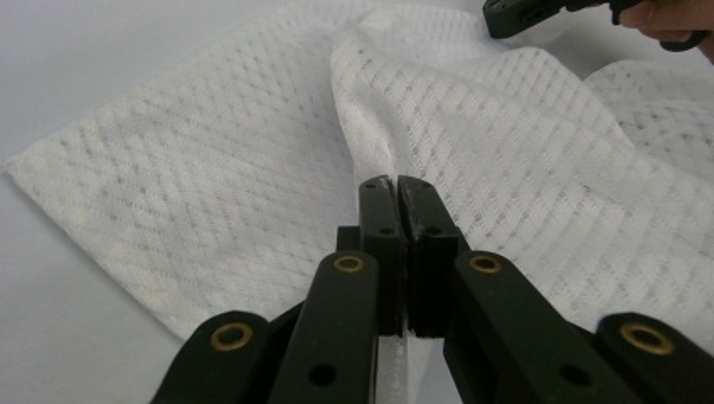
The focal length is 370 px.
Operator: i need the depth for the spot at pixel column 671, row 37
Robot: 22.5 centimetres, roughly.
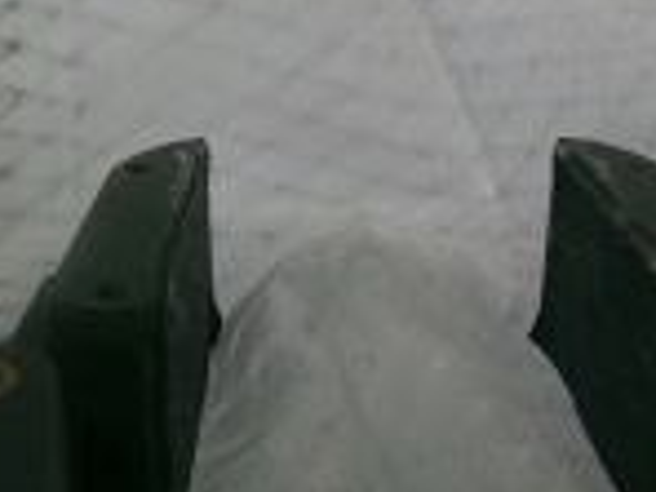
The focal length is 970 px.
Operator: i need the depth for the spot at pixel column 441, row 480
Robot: 10.3 centimetres, roughly.
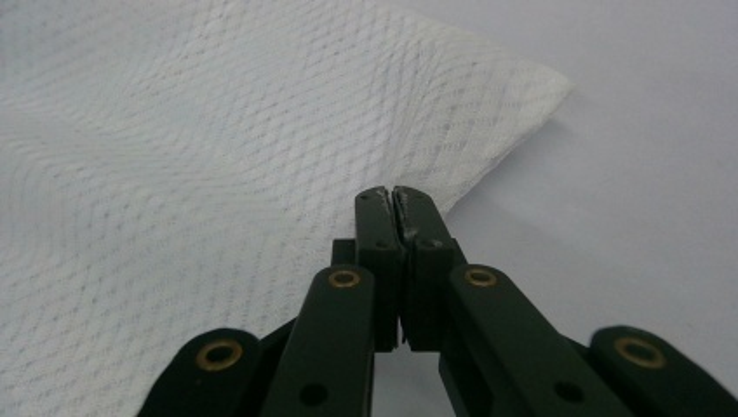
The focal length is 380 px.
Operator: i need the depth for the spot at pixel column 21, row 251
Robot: 14.5 centimetres, roughly.
